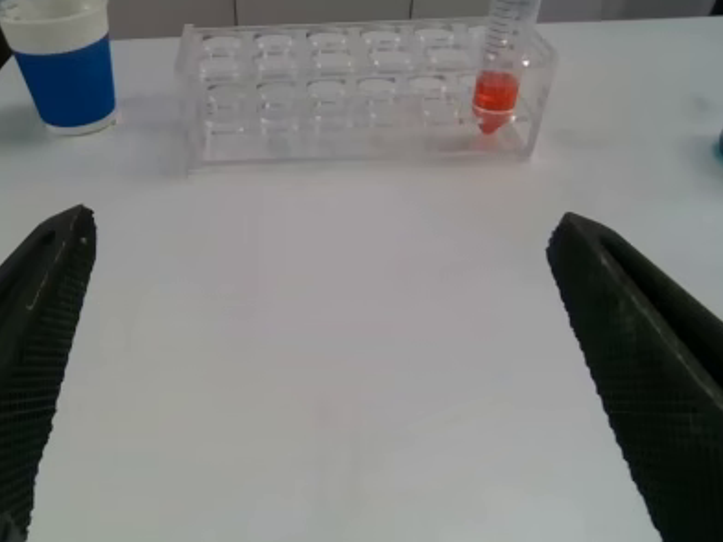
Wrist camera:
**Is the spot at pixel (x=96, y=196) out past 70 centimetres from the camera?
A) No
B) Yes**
A) No

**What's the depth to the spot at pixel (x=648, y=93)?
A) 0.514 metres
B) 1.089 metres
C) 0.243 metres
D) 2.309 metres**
A) 0.514 metres

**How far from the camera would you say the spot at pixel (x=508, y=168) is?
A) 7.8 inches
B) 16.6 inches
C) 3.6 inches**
B) 16.6 inches

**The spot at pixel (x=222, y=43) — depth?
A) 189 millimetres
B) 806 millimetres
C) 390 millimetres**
C) 390 millimetres

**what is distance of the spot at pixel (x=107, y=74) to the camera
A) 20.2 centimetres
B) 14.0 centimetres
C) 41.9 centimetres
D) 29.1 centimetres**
C) 41.9 centimetres

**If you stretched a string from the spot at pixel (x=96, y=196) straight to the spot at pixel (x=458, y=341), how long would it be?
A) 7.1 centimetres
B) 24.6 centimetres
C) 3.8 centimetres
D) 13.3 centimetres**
B) 24.6 centimetres

